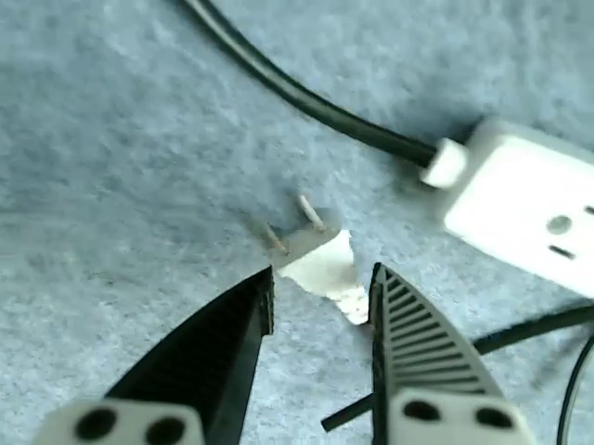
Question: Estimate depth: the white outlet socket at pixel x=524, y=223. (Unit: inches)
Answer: I'd say 3.8in.

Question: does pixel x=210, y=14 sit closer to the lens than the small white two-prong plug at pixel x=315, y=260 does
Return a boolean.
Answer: true

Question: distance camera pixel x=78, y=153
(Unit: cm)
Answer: The camera is 11.6cm from pixel x=78, y=153.

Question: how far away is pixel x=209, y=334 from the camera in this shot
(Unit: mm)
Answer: 98mm, roughly.

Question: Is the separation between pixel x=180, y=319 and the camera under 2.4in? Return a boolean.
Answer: false

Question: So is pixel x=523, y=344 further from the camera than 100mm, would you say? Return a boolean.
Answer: true

